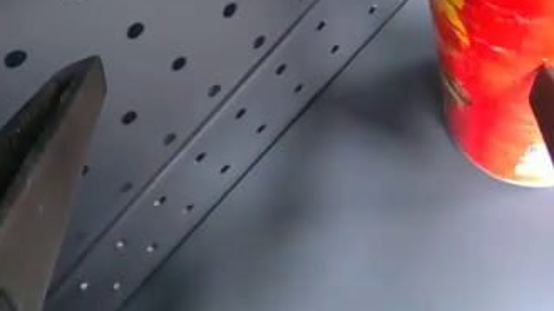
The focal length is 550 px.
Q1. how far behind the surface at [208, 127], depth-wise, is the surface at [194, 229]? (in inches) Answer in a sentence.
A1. I'd say 1.9 inches.

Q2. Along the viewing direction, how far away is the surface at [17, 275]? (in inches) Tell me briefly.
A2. Roughly 3.5 inches from the viewpoint.

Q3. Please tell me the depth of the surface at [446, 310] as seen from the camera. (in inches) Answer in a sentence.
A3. It's roughly 8.6 inches from the lens.

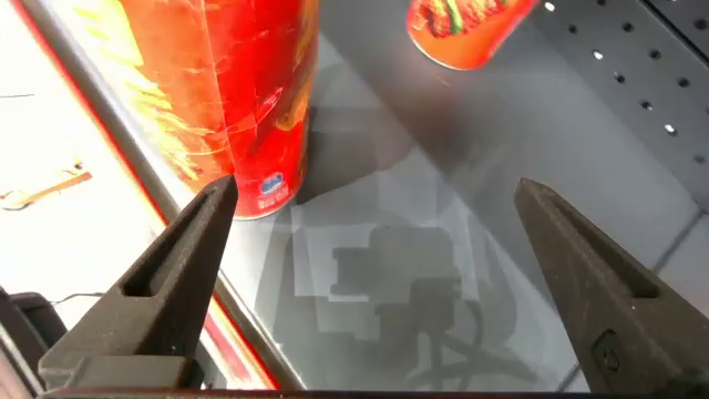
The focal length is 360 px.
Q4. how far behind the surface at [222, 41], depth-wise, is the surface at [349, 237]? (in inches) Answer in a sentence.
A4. I'd say 4.9 inches.

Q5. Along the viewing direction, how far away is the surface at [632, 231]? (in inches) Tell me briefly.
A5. Roughly 10.3 inches from the viewpoint.

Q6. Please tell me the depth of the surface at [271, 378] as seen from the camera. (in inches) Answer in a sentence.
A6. It's roughly 6.9 inches from the lens.

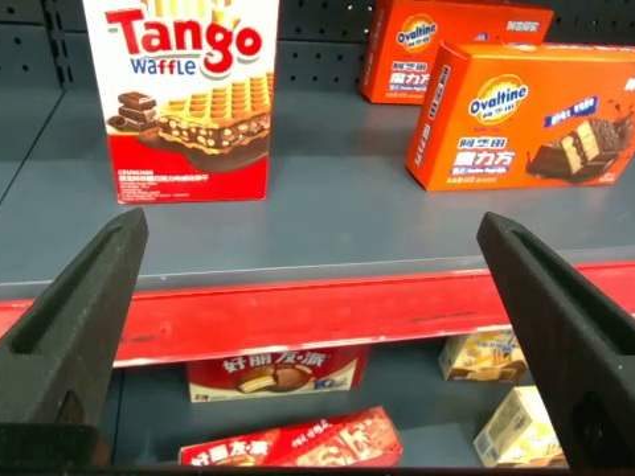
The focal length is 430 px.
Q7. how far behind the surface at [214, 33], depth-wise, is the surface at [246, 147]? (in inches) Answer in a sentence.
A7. I'd say 1.5 inches.

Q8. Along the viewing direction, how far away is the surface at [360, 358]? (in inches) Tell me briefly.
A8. Roughly 26.2 inches from the viewpoint.

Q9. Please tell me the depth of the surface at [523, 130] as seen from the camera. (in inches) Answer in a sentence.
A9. It's roughly 13.2 inches from the lens.

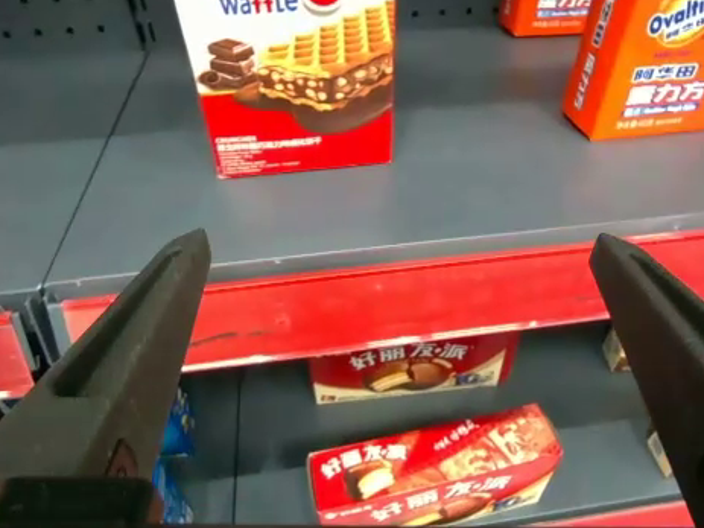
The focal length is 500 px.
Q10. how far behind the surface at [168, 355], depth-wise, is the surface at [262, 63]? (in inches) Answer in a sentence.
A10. I'd say 6.3 inches.

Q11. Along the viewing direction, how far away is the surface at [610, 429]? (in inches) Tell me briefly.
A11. Roughly 24.9 inches from the viewpoint.

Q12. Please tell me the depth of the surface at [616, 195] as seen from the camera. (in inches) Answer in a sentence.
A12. It's roughly 10.3 inches from the lens.

